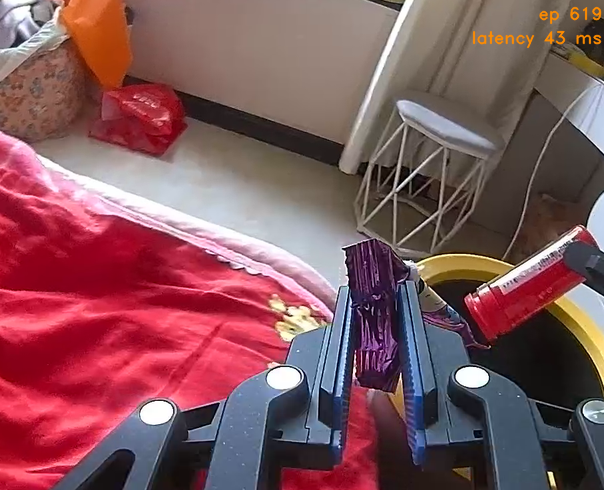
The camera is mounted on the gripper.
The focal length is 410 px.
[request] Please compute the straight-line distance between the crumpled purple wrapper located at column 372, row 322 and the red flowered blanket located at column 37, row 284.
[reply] 281 mm
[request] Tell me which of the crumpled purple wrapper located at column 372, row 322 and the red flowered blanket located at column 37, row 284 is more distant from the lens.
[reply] the red flowered blanket
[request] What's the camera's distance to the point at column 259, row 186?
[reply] 1389 mm
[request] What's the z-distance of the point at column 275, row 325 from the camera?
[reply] 316 mm
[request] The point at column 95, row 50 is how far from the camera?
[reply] 1195 mm
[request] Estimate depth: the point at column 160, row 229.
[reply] 340 mm
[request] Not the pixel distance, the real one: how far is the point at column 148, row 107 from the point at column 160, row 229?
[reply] 1207 mm
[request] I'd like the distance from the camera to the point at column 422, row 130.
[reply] 1041 mm
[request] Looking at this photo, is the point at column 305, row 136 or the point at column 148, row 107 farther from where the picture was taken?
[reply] the point at column 305, row 136
